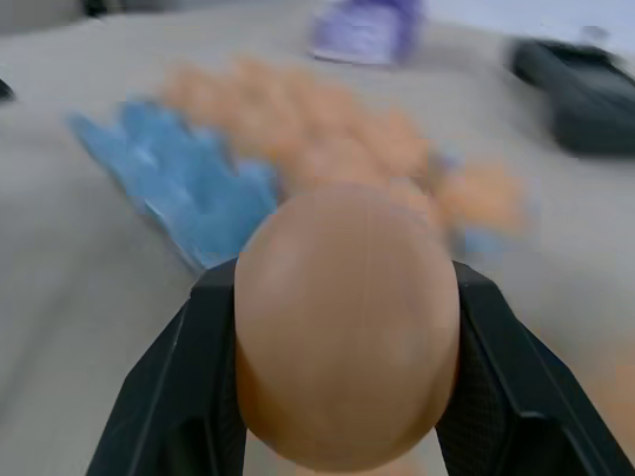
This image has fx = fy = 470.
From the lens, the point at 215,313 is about 6.7 centimeters away.
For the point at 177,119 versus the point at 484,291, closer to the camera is the point at 484,291.
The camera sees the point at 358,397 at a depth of 6.3 centimeters.
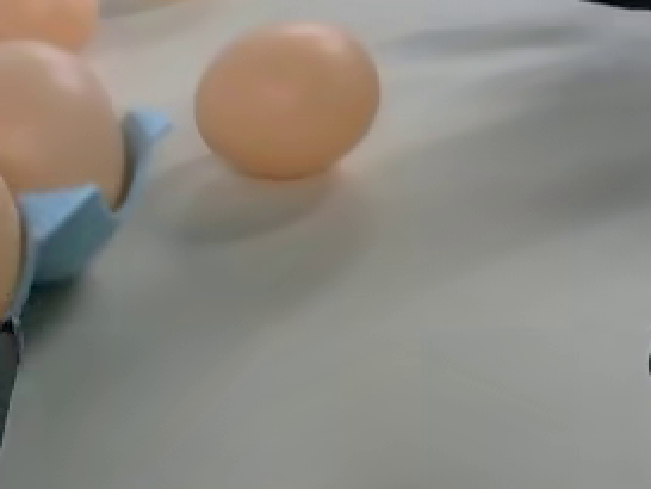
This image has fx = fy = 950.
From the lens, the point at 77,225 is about 19.6 centimeters away.
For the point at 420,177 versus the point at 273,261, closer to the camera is the point at 273,261.
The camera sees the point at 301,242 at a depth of 24.6 centimeters.
